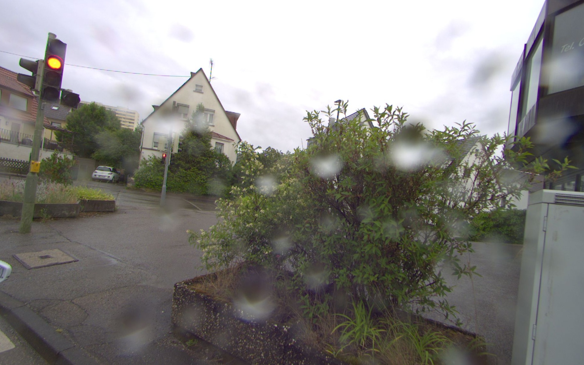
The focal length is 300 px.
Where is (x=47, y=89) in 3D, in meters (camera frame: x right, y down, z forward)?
(-4.29, -1.57, 5.35)

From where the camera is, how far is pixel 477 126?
101 inches

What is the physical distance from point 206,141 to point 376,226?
24.7 meters

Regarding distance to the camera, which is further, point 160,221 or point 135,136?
point 135,136

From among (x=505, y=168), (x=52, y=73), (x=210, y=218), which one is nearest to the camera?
(x=505, y=168)

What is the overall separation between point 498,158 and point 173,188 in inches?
964

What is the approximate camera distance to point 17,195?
6.91m

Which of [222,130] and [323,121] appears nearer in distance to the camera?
[323,121]

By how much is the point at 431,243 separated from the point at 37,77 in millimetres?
6953

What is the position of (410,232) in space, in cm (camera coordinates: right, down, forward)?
(79, 32, 200)

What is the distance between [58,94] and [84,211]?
366cm

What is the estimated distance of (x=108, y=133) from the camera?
31351mm

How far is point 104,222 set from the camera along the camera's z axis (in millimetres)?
7270

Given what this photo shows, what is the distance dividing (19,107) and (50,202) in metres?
29.9

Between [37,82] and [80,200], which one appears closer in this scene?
[37,82]

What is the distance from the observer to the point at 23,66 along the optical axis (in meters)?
5.56

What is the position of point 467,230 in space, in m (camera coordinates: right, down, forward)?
(1.31, 0.34, 2.23)

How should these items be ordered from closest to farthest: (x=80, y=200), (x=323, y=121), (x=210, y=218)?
(x=323, y=121) → (x=80, y=200) → (x=210, y=218)

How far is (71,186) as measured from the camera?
8125 millimetres

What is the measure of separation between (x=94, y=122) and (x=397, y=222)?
143 ft

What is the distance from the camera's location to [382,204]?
7.12 ft

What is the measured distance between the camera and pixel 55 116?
45547mm

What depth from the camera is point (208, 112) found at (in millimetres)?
27912
